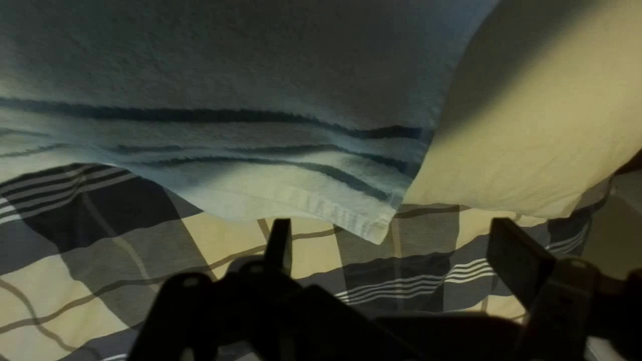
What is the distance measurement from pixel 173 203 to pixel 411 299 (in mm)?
364

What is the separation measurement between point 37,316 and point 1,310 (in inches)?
1.40

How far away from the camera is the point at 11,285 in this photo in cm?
41.1

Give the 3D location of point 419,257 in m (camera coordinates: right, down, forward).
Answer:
(0.129, 0.099, 0.492)

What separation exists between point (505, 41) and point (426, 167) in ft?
0.37

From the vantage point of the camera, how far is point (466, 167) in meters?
0.32

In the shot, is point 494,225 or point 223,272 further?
point 223,272

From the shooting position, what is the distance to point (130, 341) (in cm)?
49.7

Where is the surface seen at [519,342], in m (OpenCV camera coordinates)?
(0.041, 0.033, 0.076)

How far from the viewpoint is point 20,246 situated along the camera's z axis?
380 mm

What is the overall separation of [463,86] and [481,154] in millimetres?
80

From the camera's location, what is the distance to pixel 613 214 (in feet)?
4.41

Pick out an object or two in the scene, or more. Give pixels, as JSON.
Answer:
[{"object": "towel", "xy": [225, 65]}]

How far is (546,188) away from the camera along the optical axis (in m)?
0.37

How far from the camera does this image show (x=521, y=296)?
0.14m

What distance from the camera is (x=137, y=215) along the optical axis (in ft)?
1.22

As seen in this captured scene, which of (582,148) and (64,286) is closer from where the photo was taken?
(582,148)
